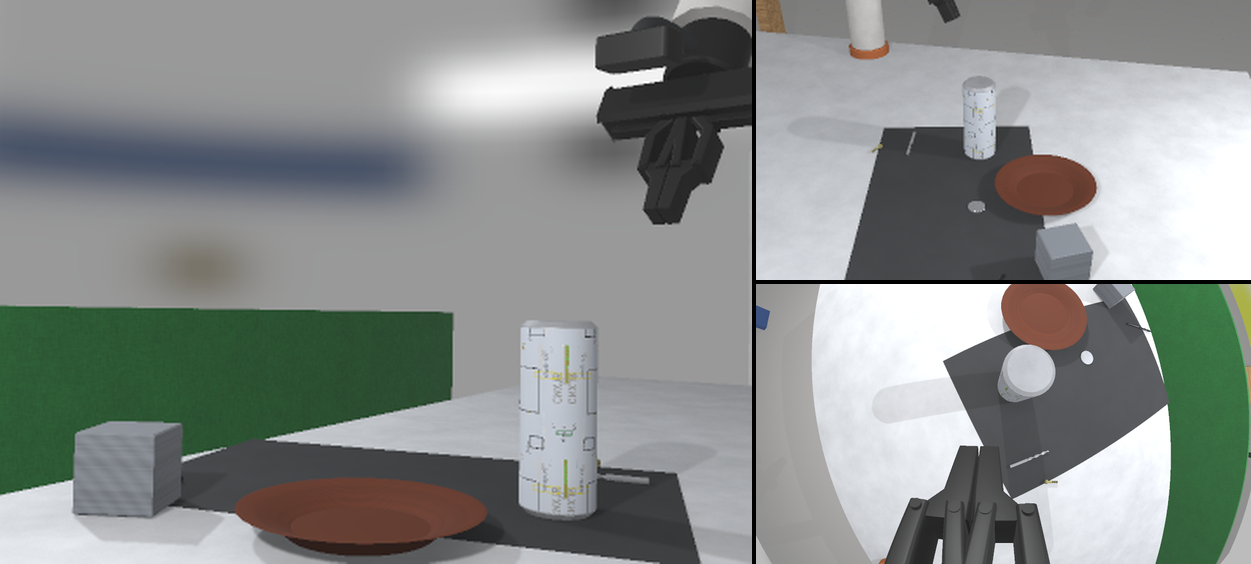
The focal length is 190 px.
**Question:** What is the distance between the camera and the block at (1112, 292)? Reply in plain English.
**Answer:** The block at (1112, 292) sits 27.3 centimeters from the camera.

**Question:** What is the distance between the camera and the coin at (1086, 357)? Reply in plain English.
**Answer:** The coin at (1086, 357) sits 31.6 centimeters from the camera.

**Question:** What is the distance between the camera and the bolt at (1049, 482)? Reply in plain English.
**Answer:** The bolt at (1049, 482) sits 32.3 centimeters from the camera.

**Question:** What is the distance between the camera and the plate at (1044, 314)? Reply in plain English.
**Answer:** The plate at (1044, 314) sits 30.4 centimeters from the camera.

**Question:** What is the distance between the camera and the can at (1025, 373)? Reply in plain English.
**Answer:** The can at (1025, 373) sits 18.0 centimeters from the camera.

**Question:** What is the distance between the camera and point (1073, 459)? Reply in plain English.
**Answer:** Point (1073, 459) sits 32.9 centimeters from the camera.

